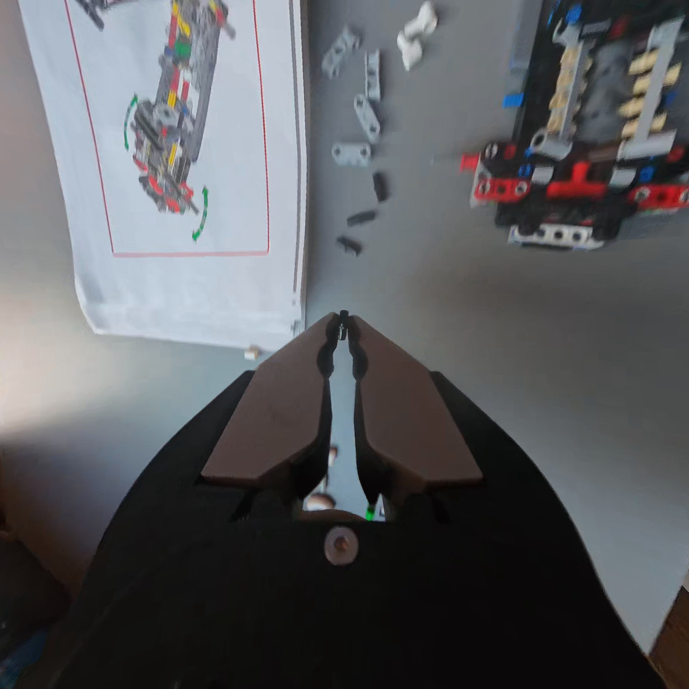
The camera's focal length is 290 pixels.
Prompt: Depth reading at point (108, 333) (mm)?
Response: 242 mm

Prompt: Farther one, point (665, 521) or point (296, 385)?
Response: point (665, 521)

Prompt: Of the two, point (589, 29) and point (315, 466), which is closest to the camera?
Response: point (315, 466)

Prompt: Checking: how far is point (589, 29) from point (315, 466) (mm)?
Response: 177 mm

Prompt: What's the range from the camera to point (248, 404) (mm)?
Response: 83 mm

Prompt: Determine whether point (436, 484) is positioned at a distance of less than 80 mm from the camera.
Response: yep

Prompt: Based on this photo, what's the distance between point (108, 333) and point (248, 404) (mm)?
Response: 235 mm

